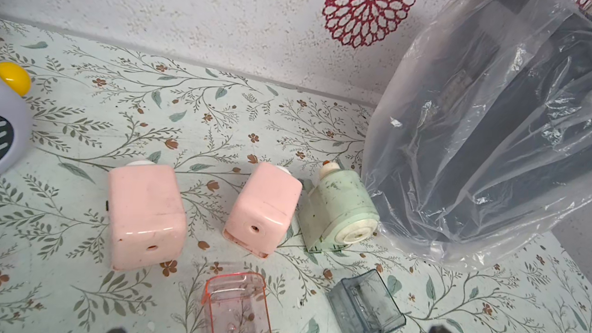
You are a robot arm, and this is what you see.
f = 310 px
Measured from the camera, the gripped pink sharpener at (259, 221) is 27.3 cm away.
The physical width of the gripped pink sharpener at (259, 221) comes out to 5.1 cm.
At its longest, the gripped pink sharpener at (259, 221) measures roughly 8.0 cm.
